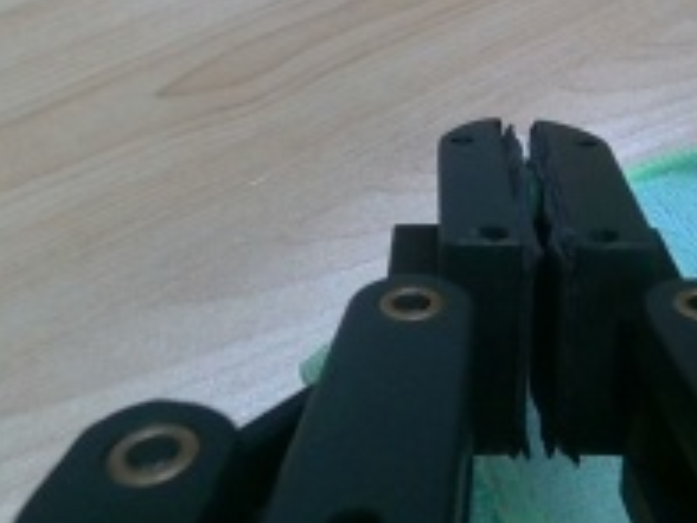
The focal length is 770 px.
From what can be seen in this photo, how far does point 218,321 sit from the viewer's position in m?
0.192

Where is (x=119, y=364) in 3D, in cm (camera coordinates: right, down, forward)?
(-5.2, 2.3, 18.9)

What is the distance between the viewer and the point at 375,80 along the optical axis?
0.216 m

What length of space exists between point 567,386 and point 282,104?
5.80 inches

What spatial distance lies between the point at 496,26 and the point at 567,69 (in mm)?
25

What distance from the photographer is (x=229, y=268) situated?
19.7cm

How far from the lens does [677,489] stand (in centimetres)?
7.2

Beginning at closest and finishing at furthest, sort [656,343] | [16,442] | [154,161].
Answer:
[656,343], [16,442], [154,161]

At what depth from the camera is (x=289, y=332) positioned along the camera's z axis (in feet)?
0.626

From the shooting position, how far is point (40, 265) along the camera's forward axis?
19.8 centimetres

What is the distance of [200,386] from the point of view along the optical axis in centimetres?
18.7

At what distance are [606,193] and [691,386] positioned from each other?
3.7 cm

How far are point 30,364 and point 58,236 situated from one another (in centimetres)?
3.2

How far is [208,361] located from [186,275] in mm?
22

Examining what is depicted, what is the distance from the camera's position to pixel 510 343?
8.6 centimetres

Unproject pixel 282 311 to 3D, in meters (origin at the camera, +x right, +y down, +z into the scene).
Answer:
(-0.015, 0.012, 0.193)

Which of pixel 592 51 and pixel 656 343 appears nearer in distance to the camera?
pixel 656 343

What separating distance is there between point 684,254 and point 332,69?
10.9cm

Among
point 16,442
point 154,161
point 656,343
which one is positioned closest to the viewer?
point 656,343

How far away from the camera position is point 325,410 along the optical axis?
0.212ft

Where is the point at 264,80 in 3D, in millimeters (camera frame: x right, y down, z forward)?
(-23, -51, 216)

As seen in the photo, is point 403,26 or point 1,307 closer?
point 1,307
